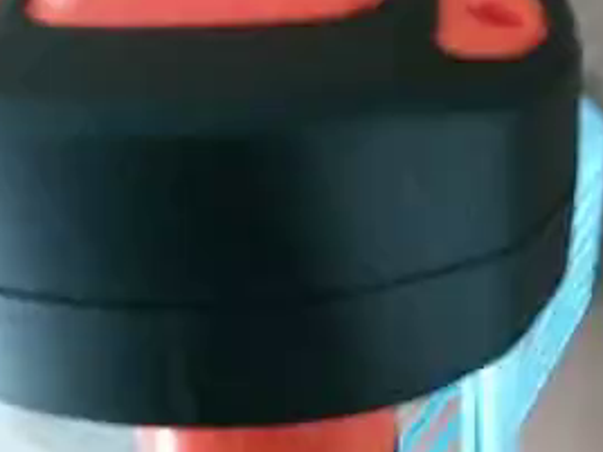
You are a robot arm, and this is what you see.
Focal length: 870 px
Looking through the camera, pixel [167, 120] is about 65mm away.
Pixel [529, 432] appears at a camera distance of 684mm.
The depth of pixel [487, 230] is 71mm.
